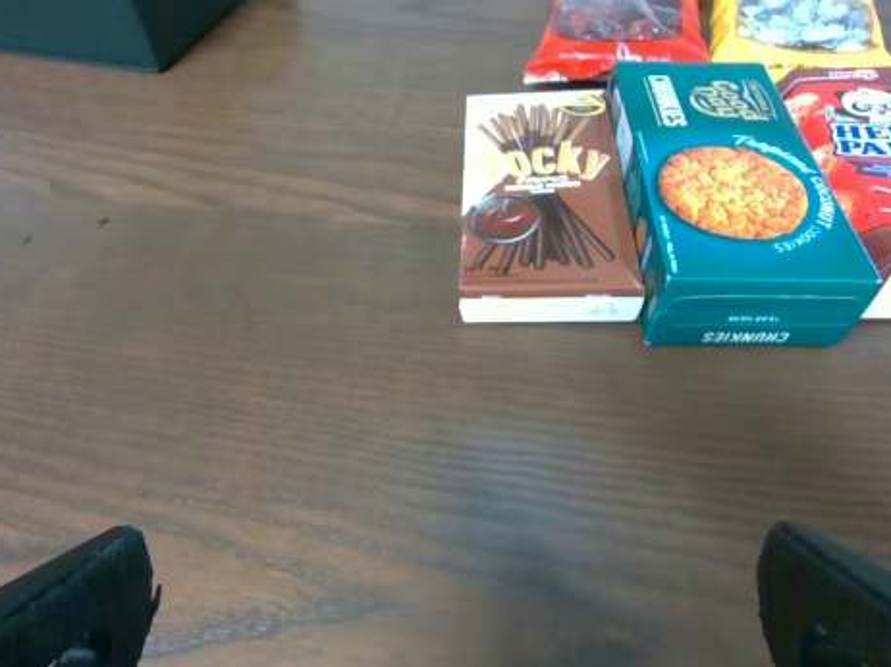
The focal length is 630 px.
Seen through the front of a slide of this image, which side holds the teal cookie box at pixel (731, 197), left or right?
Right.
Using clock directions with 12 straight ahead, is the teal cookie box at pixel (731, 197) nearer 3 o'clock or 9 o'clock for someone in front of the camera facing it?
9 o'clock.
